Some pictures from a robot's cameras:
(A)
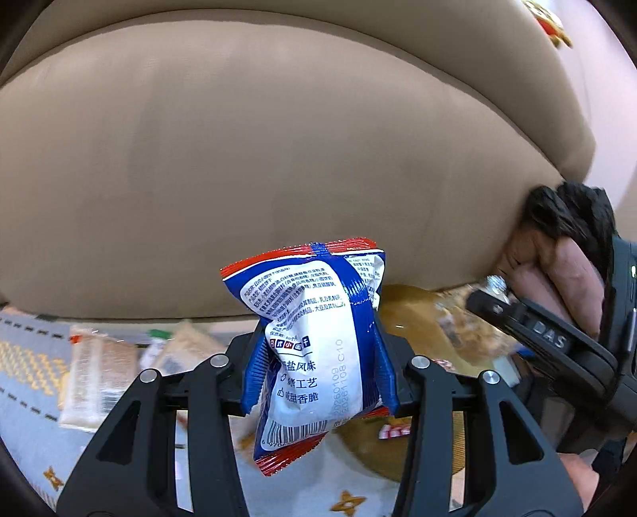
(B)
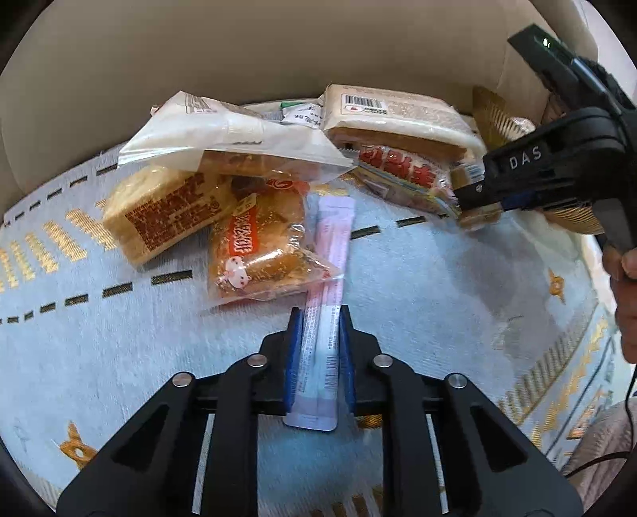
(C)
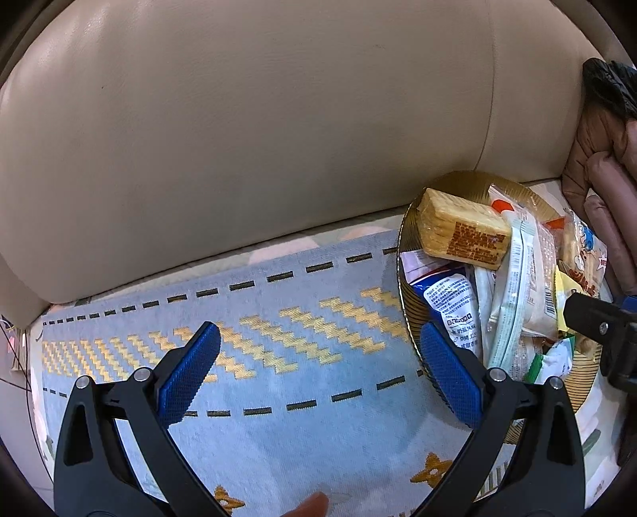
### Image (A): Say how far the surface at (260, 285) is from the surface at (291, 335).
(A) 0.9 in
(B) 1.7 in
A

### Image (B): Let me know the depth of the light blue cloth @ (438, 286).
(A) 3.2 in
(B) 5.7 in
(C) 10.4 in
B

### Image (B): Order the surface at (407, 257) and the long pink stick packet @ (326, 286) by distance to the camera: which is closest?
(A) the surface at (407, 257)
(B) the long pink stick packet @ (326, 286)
B

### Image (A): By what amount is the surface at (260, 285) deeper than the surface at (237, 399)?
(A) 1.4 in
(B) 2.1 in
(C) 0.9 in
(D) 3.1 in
A

